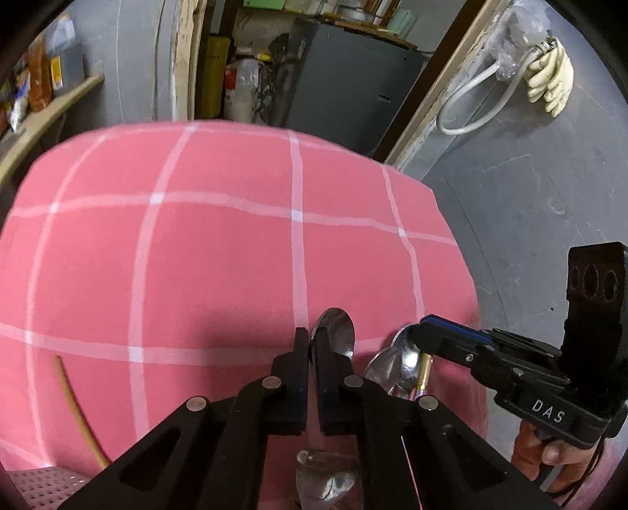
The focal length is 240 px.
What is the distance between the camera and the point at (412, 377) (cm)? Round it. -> 14
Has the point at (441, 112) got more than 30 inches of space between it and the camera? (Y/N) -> N
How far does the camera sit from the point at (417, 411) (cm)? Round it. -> 6
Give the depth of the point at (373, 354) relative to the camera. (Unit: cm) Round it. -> 16
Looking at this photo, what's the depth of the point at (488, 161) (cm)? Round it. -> 49
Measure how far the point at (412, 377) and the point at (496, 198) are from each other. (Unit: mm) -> 617
